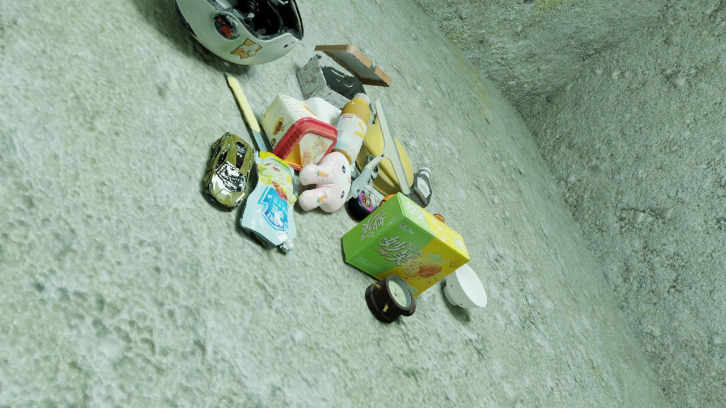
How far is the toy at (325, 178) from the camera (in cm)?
100.9
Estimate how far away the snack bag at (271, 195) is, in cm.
89.5
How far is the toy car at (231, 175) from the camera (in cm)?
85.2
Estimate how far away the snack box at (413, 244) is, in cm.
103.0
